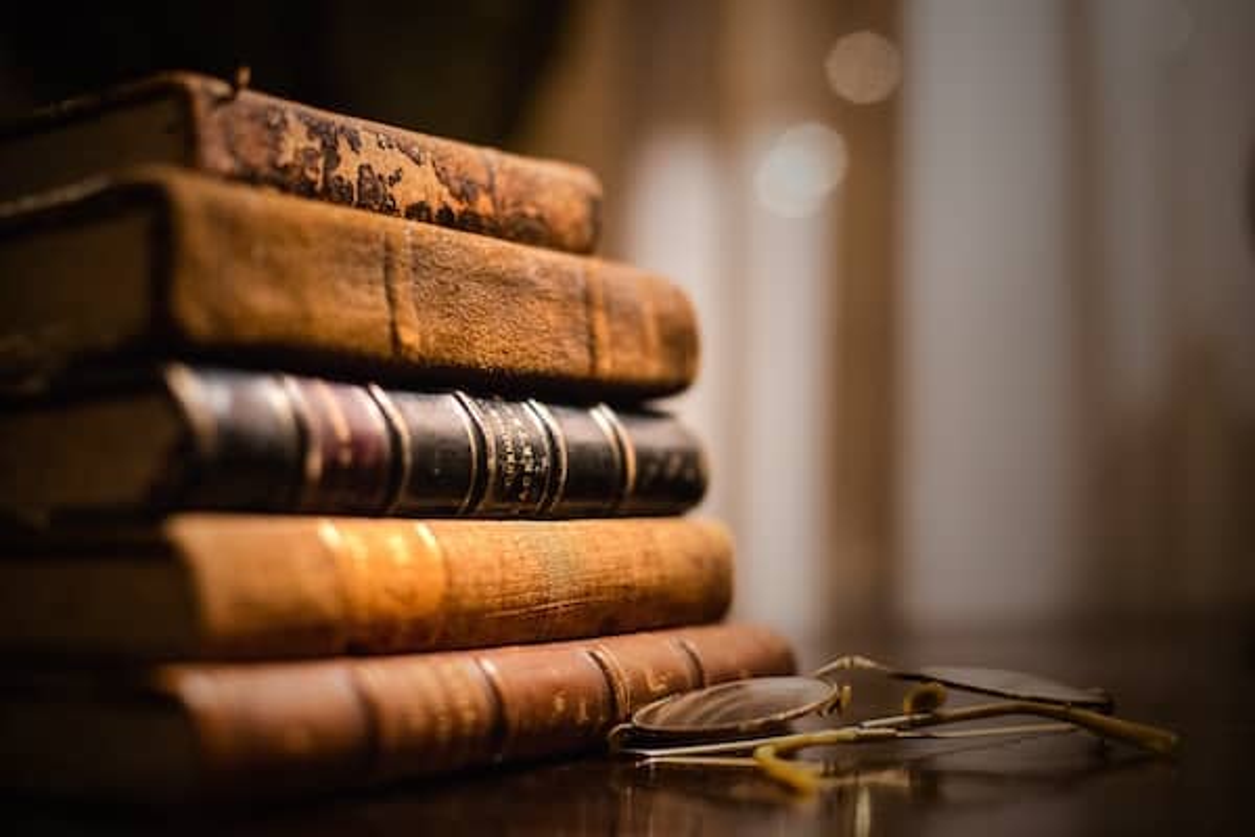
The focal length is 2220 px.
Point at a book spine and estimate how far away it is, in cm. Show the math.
Pixel: (442, 706)
Edge pixels: (197, 737), (787, 655)
Apparent span = √((787 − 197)² + (737 − 655)²) = 596 px
True span ≈ 12.8 cm
Distance from the camera = focal length × true span ÷ apparent span = 2220 × 12.8 ÷ 596 = 47.7 cm
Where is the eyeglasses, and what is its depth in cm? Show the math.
Pixel: (831, 693)
Edge pixels: (609, 735), (1174, 735)
Apparent span = 1174 − 609 = 565 px
True span ≈ 13.4 cm
Distance from the camera = focal length × true span ÷ apparent span = 2220 × 13.4 ÷ 565 = 52.7 cm
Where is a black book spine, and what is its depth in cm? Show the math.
Pixel: (419, 450)
Edge pixels: (189, 442), (703, 467)
Apparent span = √((703 − 189)² + (467 − 442)²) = 515 px
True span ≈ 11.5 cm
Distance from the camera = focal length × true span ÷ apparent span = 2220 × 11.5 ÷ 515 = 49.6 cm
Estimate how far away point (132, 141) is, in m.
0.479
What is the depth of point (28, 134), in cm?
50.4
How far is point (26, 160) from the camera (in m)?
0.504
